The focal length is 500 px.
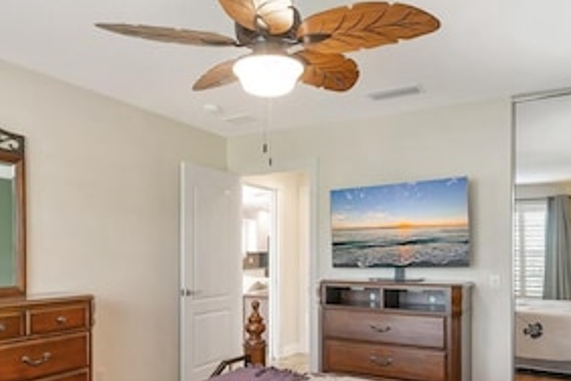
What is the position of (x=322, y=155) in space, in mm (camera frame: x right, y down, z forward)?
(346, -290, 4828)

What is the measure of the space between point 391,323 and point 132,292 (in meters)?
2.12

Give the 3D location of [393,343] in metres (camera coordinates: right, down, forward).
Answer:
(0.85, 1.22, 3.81)

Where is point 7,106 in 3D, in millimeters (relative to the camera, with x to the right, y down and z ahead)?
(-1808, -514, 3296)

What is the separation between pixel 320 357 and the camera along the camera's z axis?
13.5ft

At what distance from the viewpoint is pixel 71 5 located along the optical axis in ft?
8.60

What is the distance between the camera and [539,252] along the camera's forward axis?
12.8 ft

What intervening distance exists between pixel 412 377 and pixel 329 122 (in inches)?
94.2

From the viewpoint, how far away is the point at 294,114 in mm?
4522

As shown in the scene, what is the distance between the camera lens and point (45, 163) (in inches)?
137

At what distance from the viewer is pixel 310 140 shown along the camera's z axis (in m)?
4.88

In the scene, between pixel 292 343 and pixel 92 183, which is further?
pixel 292 343

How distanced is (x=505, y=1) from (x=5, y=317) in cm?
309

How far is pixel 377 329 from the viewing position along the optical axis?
388cm

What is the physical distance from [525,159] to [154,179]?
3026 mm

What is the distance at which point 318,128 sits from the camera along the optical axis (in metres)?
4.87

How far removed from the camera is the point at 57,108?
11.8 ft

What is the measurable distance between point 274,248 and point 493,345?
304cm

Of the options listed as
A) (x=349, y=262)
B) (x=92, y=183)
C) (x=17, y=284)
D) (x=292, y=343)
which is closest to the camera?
(x=17, y=284)

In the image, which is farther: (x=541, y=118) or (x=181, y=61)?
(x=541, y=118)

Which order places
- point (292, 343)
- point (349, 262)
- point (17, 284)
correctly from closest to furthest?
point (17, 284)
point (349, 262)
point (292, 343)

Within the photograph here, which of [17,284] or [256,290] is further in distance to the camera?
[256,290]

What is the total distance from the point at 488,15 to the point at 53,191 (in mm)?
2923
